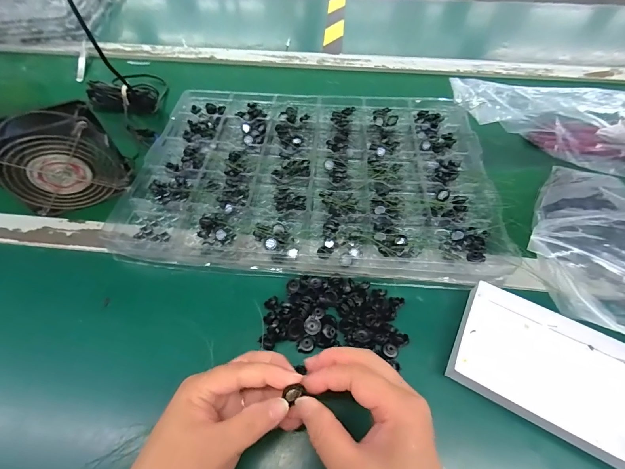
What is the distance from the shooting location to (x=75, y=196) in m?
0.404

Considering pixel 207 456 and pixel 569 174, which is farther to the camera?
pixel 569 174

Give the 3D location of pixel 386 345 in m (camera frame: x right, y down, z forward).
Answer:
(0.072, 0.108, 0.309)

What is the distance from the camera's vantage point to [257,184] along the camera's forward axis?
407mm

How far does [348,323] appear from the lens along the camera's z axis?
316 millimetres

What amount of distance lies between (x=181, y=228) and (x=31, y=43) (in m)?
0.687

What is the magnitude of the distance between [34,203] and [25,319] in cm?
14.1

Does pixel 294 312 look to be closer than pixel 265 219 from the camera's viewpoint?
Yes

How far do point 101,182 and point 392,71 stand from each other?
1.769 feet

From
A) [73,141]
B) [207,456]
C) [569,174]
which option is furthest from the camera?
[569,174]

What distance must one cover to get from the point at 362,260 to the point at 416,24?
2517mm

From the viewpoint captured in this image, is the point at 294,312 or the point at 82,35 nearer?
the point at 294,312

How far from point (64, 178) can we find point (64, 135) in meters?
0.056

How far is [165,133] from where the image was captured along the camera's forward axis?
451 mm

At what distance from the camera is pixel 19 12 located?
0.684m

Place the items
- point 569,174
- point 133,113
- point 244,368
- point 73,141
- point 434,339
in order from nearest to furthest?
point 244,368
point 434,339
point 73,141
point 569,174
point 133,113

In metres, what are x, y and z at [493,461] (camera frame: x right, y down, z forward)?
(0.148, 0.185, 0.259)

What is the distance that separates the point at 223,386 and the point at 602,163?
0.576 meters

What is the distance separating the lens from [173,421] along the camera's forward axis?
20.1 centimetres

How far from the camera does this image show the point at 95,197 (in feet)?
1.382

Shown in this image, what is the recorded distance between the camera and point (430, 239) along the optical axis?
0.363 meters

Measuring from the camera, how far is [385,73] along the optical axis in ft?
2.046

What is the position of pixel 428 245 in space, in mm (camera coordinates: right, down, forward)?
(132, 12, 360)
